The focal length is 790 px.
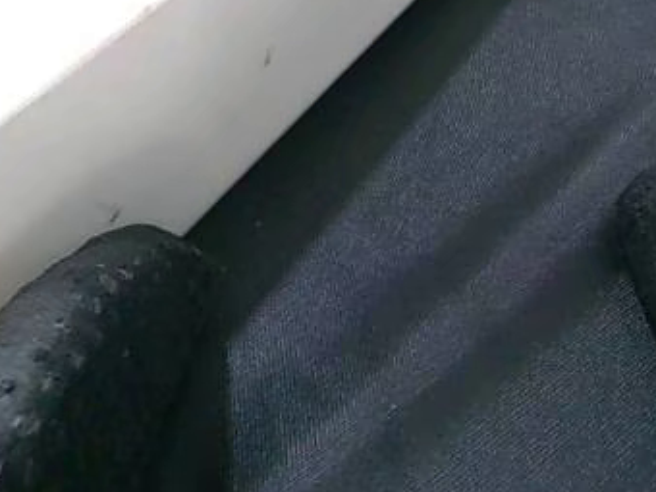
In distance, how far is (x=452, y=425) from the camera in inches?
3.67

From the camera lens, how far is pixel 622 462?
88 mm

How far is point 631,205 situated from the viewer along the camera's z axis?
0.093 m

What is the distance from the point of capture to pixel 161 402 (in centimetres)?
8.2

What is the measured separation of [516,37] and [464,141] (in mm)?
27

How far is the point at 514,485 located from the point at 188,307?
42mm

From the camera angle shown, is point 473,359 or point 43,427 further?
point 473,359

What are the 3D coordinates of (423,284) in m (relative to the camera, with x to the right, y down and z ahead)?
(0.013, 0.005, 0.105)

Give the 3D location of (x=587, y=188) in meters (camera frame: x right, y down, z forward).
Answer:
(0.038, -0.008, 0.111)

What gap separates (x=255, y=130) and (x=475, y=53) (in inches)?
1.81

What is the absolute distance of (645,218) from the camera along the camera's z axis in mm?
88

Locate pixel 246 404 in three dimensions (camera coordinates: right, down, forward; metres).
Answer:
(-0.010, 0.020, 0.099)

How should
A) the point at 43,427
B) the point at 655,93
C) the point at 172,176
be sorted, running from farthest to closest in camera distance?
the point at 655,93 → the point at 172,176 → the point at 43,427

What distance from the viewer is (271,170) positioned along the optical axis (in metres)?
0.119

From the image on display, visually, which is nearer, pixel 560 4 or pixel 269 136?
pixel 269 136

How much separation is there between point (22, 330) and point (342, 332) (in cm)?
4.4

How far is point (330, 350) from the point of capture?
101 millimetres

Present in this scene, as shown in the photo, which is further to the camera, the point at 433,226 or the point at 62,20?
the point at 433,226

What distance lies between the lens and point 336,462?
92 millimetres

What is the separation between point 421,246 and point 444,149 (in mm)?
18

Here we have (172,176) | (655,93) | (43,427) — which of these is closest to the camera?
(43,427)

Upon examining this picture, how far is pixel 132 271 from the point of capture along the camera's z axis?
3.11 inches

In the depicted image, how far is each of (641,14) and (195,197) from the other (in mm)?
87
